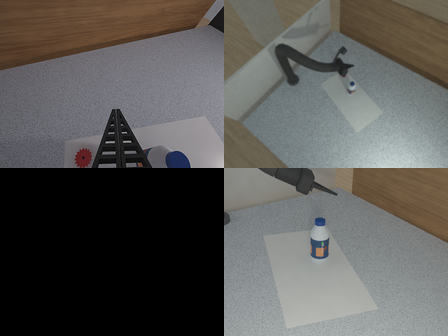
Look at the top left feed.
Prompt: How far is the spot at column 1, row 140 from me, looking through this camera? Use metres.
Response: Approximately 0.249 m.

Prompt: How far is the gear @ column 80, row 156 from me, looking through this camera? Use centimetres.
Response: The depth is 24.0 cm.

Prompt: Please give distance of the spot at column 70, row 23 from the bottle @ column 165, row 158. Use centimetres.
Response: Estimated: 50.0 cm.

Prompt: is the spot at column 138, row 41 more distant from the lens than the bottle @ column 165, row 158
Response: yes

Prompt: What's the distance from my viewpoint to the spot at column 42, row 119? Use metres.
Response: It's about 0.287 m away.

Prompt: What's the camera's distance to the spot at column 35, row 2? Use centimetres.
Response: 33.7 cm or so.

